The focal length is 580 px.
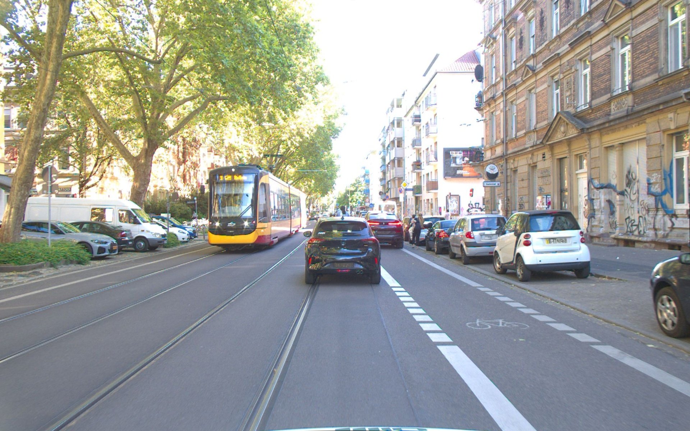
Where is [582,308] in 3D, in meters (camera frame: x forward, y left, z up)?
(9.56, -3.82, -1.52)

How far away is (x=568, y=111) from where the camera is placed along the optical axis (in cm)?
2548

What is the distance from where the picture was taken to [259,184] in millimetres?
24453

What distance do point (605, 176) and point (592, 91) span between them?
3.36 metres

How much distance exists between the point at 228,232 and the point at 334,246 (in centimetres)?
1236

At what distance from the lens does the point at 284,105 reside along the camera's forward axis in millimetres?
33732

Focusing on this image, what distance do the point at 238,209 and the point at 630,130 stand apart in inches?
601

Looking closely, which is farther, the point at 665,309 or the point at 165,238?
the point at 165,238

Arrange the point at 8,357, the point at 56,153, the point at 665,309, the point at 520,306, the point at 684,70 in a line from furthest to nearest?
1. the point at 56,153
2. the point at 684,70
3. the point at 520,306
4. the point at 665,309
5. the point at 8,357

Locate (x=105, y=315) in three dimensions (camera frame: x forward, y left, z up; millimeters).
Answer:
(9188, 3882, -1558)

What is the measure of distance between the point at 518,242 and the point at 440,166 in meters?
43.7

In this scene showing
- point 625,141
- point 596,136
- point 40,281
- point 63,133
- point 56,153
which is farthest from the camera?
point 63,133

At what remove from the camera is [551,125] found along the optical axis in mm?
26599

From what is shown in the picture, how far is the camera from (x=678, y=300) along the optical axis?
23.3 ft

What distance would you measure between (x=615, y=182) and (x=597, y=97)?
336cm

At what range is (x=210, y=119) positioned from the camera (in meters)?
42.1

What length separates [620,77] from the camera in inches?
843

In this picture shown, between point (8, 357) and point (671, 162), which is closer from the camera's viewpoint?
point (8, 357)

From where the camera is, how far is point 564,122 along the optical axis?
84.4 ft

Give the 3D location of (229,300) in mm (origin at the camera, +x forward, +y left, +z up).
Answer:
(10566, 2208, -1535)

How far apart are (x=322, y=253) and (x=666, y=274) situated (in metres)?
6.73

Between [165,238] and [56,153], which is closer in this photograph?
[165,238]

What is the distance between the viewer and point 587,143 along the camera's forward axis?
23.7 metres
